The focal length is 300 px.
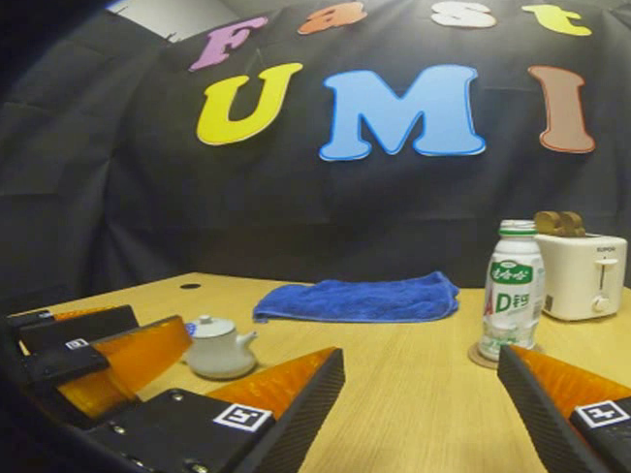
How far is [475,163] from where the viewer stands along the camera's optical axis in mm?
515

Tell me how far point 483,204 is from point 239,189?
575 mm

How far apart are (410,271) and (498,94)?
19.67 inches

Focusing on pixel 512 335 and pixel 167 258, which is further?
pixel 167 258

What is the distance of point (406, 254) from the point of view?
592 mm

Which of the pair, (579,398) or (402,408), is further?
(402,408)

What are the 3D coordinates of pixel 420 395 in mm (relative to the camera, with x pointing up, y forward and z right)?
(-152, 200, 79)

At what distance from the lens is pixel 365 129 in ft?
1.916

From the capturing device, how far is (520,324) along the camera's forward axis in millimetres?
224

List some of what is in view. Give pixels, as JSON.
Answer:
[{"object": "water bottle", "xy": [512, 301]}]

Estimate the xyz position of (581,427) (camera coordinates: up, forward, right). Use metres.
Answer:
(-0.064, 0.036, 0.070)

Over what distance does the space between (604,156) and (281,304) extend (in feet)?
2.555

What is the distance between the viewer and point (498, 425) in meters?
0.136

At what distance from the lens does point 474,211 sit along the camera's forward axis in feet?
1.739

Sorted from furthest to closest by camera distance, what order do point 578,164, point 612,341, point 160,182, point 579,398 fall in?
1. point 160,182
2. point 578,164
3. point 612,341
4. point 579,398

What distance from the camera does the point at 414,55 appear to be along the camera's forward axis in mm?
529

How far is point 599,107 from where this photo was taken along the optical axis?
14.40 inches

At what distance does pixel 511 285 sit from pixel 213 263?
74.3 cm
